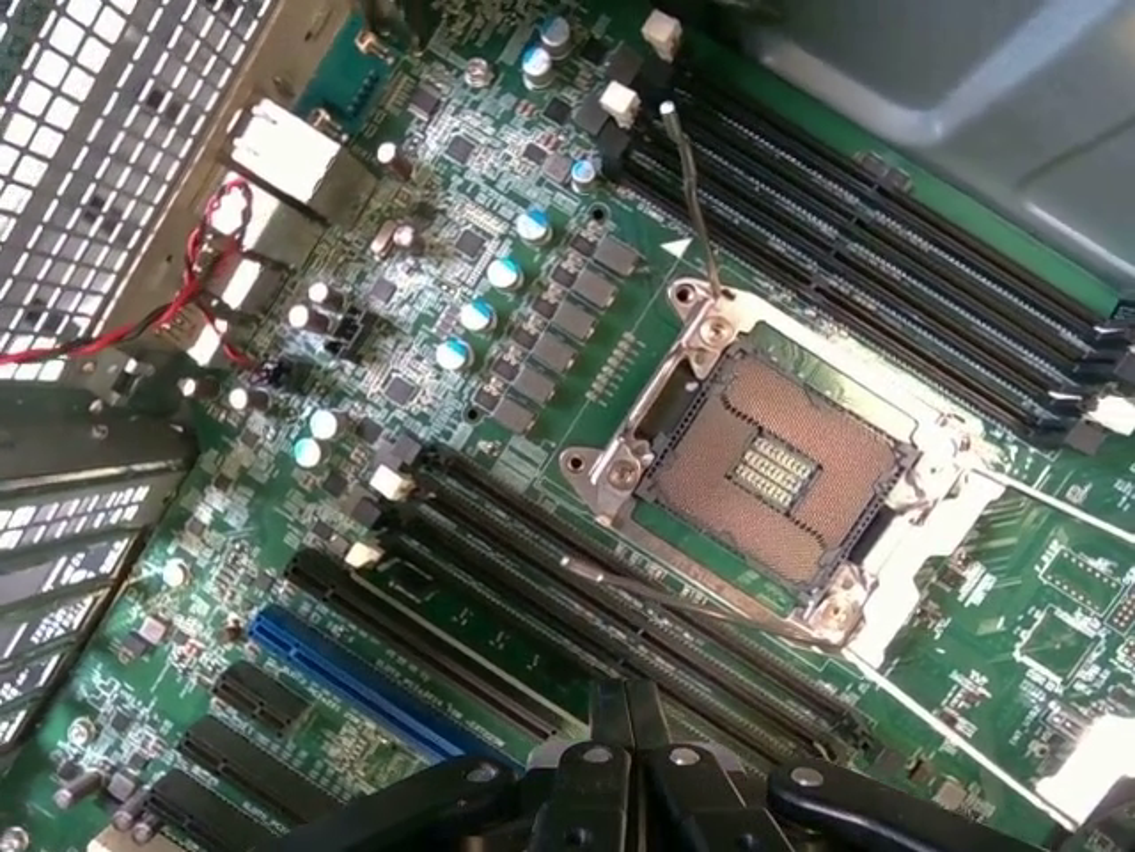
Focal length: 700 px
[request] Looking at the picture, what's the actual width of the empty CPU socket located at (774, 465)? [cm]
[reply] 5.9 cm wide.
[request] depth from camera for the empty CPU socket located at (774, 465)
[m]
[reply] Looks like 0.195 m.
